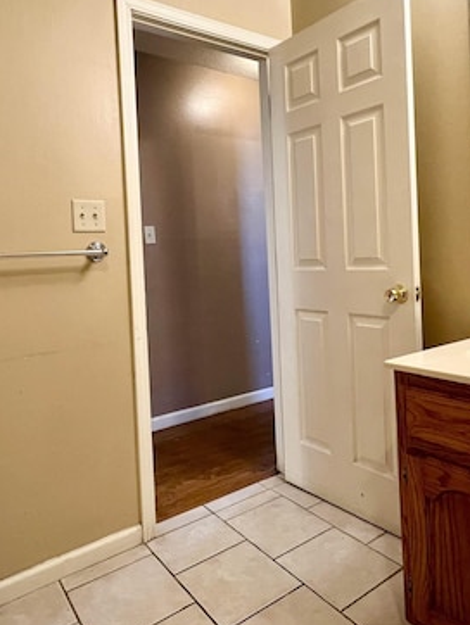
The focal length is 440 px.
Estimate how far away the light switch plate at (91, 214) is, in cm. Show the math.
Edges: (71, 215), (106, 215)
Real span: about 11.6 cm
Span in the image = 106 - 71 = 35 px
Distance from the camera = focal length * real span / span in the image = 440 * 11.6 / 35 = 145.8 cm
